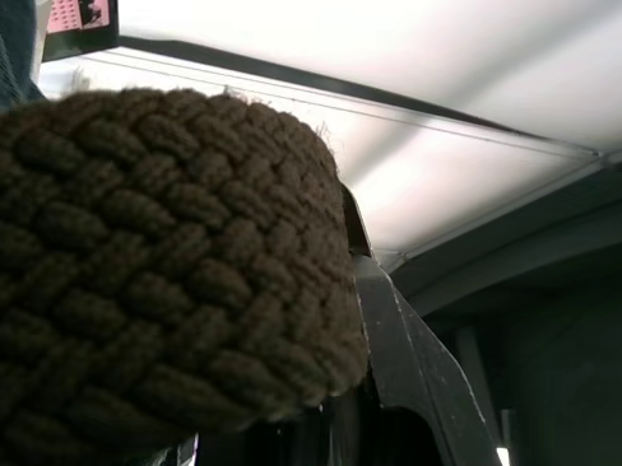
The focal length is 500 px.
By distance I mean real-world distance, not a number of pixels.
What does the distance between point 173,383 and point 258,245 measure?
0.017 meters

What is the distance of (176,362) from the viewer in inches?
1.99

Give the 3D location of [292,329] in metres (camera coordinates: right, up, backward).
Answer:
(-0.002, -0.010, -0.054)

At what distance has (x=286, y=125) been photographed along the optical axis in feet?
0.215

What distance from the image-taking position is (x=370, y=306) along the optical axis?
73mm

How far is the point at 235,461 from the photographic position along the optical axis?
6.0cm

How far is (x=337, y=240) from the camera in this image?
0.064 metres

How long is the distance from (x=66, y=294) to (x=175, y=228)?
1.3 centimetres

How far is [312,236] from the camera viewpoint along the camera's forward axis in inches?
2.38

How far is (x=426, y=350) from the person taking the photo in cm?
7.0

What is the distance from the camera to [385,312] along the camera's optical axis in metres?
0.073

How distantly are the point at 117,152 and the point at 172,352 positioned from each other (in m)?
0.022

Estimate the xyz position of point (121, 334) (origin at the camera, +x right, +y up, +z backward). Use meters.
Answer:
(-0.020, -0.011, -0.051)

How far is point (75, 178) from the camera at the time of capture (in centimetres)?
5.2

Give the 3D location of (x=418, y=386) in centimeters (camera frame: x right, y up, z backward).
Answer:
(1.4, -2.0, -6.4)

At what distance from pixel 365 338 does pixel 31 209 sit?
0.042 meters

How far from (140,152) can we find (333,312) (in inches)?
1.11

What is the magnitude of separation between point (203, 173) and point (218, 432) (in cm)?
2.8
